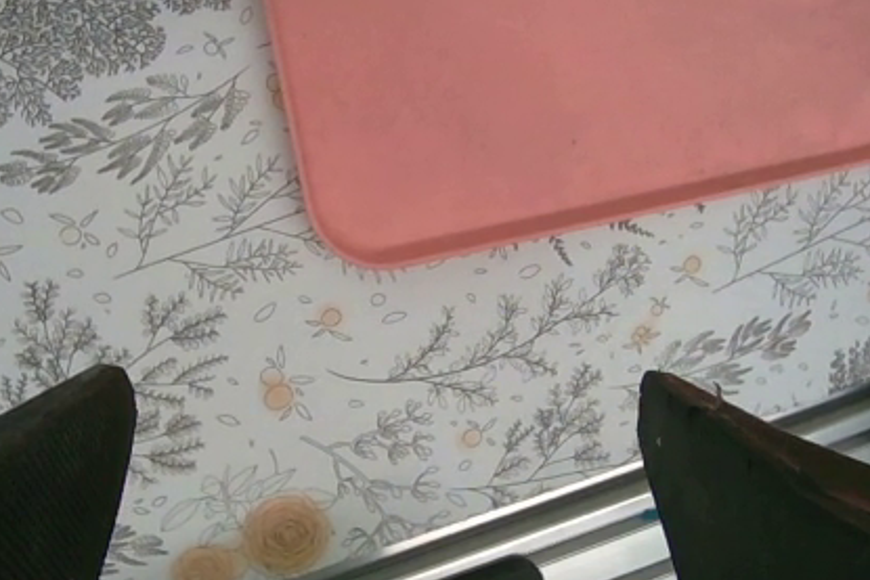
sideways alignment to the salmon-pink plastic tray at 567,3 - right 8.1 cm
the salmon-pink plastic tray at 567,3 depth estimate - 36.6 cm
